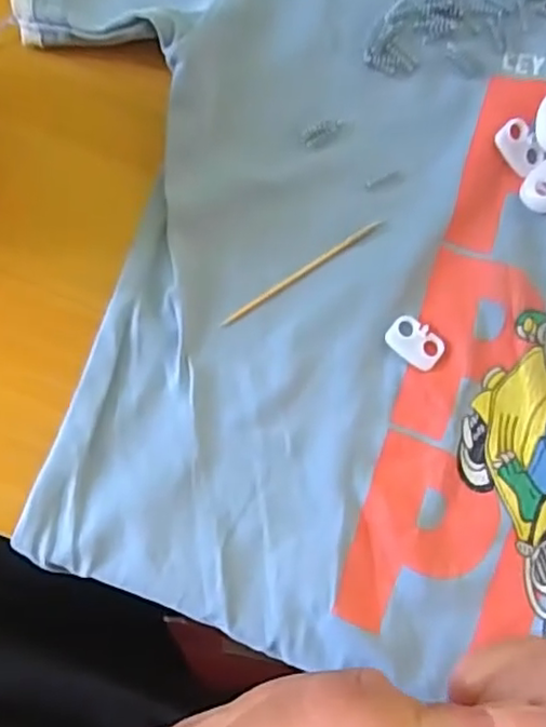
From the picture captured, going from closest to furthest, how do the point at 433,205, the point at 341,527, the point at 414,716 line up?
1. the point at 414,716
2. the point at 341,527
3. the point at 433,205

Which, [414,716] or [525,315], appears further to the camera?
[525,315]

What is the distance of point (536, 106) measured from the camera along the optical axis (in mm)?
239

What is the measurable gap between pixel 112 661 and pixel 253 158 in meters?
0.21

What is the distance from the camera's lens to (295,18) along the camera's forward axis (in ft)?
0.79

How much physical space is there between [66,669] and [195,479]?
13.4 centimetres

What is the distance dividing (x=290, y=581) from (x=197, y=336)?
0.08 meters

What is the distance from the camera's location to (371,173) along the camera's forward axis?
0.23 meters

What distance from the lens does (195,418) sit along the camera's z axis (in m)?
0.21

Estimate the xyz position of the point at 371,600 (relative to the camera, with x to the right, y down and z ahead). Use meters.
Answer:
(0.030, 0.072, 0.211)

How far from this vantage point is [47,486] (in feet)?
0.67

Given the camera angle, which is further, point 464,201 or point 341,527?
point 464,201

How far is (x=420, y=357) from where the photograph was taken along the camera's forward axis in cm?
22.4

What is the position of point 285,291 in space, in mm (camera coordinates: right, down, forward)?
(4, -23, 224)

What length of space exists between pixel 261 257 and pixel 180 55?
0.215 feet

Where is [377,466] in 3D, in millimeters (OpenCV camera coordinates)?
(33, 32, 218)

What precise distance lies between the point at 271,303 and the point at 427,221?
58 mm

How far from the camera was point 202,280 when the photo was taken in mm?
220

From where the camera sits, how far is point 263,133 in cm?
22.8

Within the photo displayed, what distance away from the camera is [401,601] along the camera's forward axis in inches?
8.30

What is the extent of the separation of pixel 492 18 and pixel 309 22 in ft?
0.21

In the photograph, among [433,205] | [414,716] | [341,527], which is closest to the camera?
[414,716]
